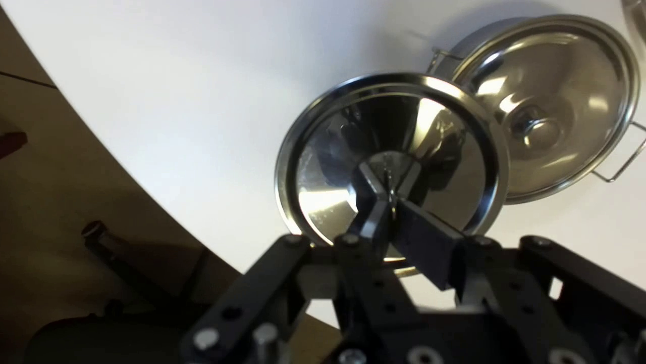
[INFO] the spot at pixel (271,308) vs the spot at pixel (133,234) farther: the spot at pixel (133,234)
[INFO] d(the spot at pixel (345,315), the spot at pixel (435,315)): 2.9 centimeters
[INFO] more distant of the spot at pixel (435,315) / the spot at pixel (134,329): the spot at pixel (134,329)
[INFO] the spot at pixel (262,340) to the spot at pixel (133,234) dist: 138.2 centimeters
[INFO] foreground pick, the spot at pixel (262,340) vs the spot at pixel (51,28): the spot at pixel (262,340)
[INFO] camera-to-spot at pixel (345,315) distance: 11.1 centimeters
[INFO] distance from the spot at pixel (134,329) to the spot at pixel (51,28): 87.2 centimeters
